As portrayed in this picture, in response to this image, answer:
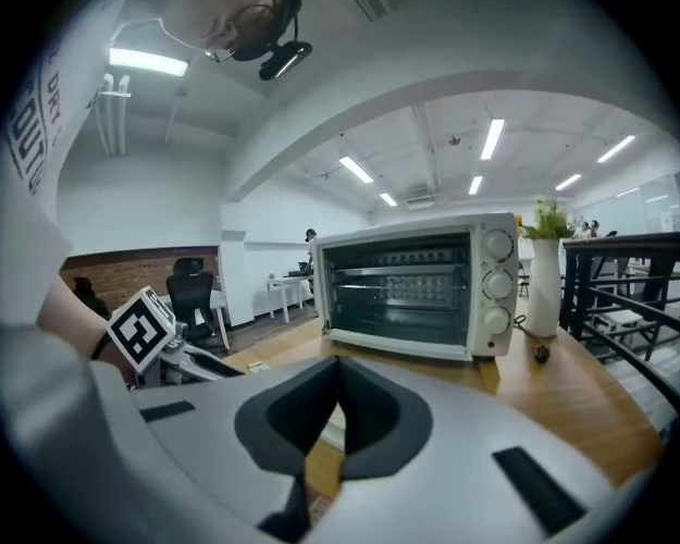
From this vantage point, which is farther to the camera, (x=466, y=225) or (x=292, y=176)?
(x=292, y=176)

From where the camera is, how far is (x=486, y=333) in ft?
0.682

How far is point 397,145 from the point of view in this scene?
2.980 metres

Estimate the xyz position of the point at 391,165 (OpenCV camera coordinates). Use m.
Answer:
(1.357, -2.857, 3.850)

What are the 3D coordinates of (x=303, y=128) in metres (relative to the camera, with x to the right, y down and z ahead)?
(-0.341, -1.294, 1.194)

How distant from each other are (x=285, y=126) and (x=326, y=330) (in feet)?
6.382

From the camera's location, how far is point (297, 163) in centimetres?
324.8

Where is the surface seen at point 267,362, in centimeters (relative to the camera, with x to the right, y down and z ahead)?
(-17.0, 21.0, 33.5)

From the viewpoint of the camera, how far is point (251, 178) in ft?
5.795

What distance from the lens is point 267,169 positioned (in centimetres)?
163.6

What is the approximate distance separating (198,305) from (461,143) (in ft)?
18.271

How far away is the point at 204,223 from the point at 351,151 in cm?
323.8

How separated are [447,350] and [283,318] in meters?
3.087

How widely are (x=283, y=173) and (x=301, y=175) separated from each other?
0.503 metres

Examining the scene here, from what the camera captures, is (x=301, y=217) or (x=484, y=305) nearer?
(x=484, y=305)

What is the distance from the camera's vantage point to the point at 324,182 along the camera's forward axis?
412.4cm

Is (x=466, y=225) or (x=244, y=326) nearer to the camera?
(x=466, y=225)

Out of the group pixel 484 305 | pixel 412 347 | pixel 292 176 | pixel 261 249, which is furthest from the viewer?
pixel 292 176

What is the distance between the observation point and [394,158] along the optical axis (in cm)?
348.3

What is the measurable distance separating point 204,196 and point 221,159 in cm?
77.6

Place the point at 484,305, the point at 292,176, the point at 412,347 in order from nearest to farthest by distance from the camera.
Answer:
1. the point at 484,305
2. the point at 412,347
3. the point at 292,176

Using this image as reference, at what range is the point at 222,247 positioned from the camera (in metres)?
2.286

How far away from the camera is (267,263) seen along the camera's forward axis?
3.118m
